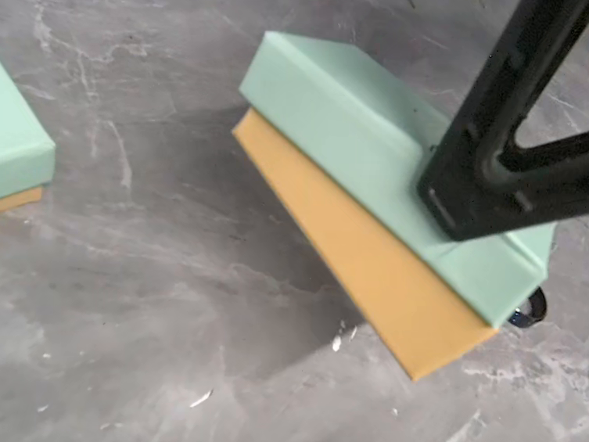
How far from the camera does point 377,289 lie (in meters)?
0.13

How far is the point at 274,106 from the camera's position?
0.13 meters

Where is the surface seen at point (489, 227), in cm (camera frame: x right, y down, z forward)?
(4.0, 0.1, 10.7)

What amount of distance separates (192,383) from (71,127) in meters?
0.09

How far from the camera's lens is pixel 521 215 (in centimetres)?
10.4

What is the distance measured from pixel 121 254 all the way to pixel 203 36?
0.353 feet

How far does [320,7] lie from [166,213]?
6.02 inches

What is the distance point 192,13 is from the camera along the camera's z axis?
23.4 cm

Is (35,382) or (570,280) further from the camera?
(570,280)

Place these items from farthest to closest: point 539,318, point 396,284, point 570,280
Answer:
point 570,280 > point 539,318 > point 396,284

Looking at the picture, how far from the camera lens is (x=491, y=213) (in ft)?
0.35

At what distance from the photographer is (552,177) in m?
0.10

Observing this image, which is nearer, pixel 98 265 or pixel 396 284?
pixel 396 284

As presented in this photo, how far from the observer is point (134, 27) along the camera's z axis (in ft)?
0.71

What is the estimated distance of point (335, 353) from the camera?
17.5 centimetres

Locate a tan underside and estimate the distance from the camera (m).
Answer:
[367, 260], 0.127 m

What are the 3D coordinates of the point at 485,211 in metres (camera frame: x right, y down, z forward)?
(0.039, -0.002, 0.107)

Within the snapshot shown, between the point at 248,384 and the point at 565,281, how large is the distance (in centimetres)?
17.0
